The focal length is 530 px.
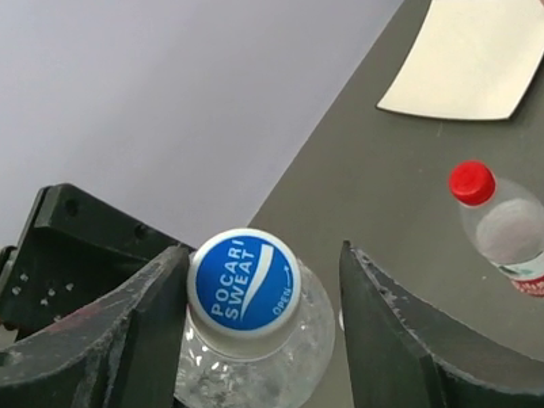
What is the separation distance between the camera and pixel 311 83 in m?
0.930

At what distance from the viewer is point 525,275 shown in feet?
1.529

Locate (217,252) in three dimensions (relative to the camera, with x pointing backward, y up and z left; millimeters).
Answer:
(-137, -12, 14)

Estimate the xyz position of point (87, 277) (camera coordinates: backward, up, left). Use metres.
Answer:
(-0.244, -0.033, 0.084)

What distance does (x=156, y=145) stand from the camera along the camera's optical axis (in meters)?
0.820

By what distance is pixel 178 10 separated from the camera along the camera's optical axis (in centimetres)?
76.5

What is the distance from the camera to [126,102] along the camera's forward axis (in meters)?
0.773

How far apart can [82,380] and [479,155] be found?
0.672 meters

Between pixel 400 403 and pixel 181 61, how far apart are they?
30.29 inches

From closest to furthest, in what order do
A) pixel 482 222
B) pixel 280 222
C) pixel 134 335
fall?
pixel 134 335 < pixel 482 222 < pixel 280 222

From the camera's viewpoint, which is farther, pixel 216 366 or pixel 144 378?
pixel 216 366

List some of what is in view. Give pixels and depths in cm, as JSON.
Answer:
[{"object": "red cap", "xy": [471, 180], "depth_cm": 39.1}]

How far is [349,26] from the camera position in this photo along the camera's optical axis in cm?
92.9

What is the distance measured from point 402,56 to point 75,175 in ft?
1.768

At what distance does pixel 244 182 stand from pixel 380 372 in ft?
2.751

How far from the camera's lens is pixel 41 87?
706 mm

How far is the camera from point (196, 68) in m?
0.809

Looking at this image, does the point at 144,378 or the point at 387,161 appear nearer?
the point at 144,378
